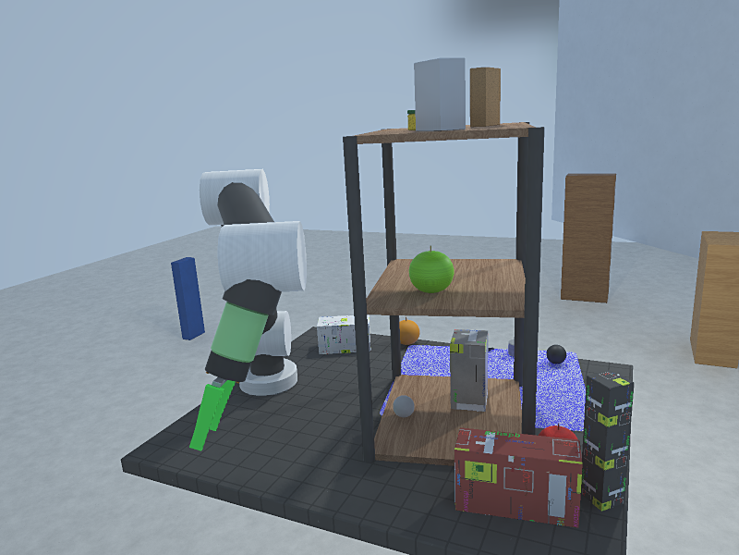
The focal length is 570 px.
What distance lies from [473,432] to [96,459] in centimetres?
192.6

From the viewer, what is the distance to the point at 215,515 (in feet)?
6.144

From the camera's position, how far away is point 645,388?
2.540 m

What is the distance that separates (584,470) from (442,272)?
13.89 inches

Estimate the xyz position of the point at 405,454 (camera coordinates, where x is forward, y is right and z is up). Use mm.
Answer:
(933, 58, -290)

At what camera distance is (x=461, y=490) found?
2.632 ft

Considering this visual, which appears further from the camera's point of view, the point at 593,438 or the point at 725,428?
the point at 725,428

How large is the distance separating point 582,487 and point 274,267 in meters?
0.544

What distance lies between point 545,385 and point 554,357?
0.095 m

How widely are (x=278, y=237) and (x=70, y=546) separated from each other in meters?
1.587

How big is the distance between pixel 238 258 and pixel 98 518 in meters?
1.601

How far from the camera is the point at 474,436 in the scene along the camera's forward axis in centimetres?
81.5

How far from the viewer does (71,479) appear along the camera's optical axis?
6.919ft

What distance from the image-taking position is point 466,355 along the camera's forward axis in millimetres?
1029

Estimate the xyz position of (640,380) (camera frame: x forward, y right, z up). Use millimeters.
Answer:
(2618, 1249, -474)

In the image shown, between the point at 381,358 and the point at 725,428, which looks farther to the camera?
the point at 725,428

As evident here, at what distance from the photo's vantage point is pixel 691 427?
2222mm

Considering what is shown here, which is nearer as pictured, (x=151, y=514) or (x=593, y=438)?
(x=593, y=438)

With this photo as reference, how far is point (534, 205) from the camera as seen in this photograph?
0.767m

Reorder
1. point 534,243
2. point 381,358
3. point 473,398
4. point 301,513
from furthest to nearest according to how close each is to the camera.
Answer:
point 381,358, point 473,398, point 301,513, point 534,243

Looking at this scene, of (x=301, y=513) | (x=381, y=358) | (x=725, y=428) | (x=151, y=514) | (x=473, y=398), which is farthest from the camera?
(x=725, y=428)

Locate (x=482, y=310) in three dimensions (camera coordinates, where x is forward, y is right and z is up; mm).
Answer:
(833, 166, -48)

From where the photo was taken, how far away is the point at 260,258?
28.77 inches
